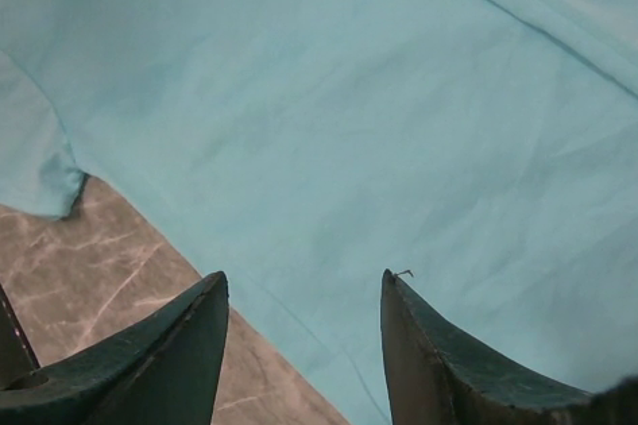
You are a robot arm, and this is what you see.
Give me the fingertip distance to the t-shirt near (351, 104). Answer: 7.3 inches
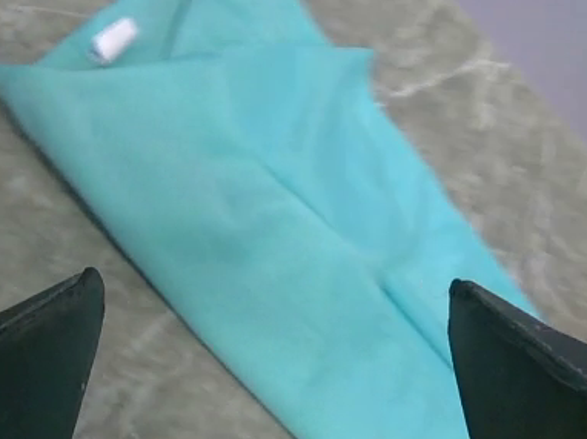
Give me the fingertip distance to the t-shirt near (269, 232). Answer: 8.9 inches
